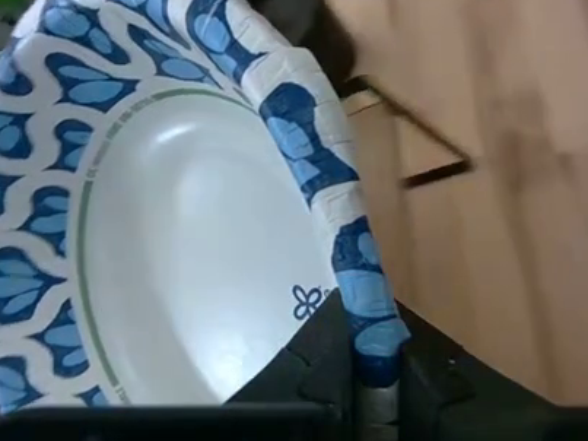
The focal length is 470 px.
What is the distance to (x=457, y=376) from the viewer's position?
2.52 inches

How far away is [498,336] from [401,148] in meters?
0.20

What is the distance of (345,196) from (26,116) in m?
0.14

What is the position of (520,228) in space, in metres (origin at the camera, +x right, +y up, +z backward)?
(0.187, -0.007, -0.381)

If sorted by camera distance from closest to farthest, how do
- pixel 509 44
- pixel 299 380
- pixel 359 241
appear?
pixel 299 380
pixel 359 241
pixel 509 44

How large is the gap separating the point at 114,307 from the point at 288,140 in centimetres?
13.0

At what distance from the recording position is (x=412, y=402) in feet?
0.22

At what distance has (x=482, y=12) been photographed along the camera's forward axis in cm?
44.0

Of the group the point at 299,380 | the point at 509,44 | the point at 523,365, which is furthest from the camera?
the point at 509,44

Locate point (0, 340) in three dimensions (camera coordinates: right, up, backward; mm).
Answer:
(-109, -45, -179)

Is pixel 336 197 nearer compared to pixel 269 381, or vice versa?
pixel 269 381

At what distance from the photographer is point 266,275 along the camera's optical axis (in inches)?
6.02

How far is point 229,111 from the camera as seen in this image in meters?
0.15

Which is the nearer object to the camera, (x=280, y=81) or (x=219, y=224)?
(x=280, y=81)

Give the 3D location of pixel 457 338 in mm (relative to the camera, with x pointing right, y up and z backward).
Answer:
(141, -101, -400)

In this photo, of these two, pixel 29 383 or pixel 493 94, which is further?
pixel 493 94

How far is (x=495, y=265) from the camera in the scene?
0.39 m

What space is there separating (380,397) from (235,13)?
0.271 ft

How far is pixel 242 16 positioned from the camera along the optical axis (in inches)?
4.00

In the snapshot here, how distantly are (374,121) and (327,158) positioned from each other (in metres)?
0.43

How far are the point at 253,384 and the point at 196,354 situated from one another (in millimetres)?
120

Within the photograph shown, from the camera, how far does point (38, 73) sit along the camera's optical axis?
16.5 centimetres

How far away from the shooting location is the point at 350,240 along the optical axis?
0.09 metres
